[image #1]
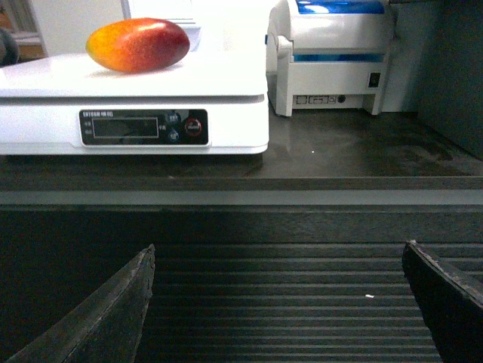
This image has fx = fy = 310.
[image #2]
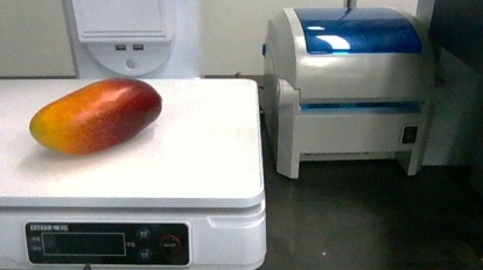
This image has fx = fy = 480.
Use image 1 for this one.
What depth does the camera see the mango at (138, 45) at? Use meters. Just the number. 0.338
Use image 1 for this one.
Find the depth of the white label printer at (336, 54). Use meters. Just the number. 0.447
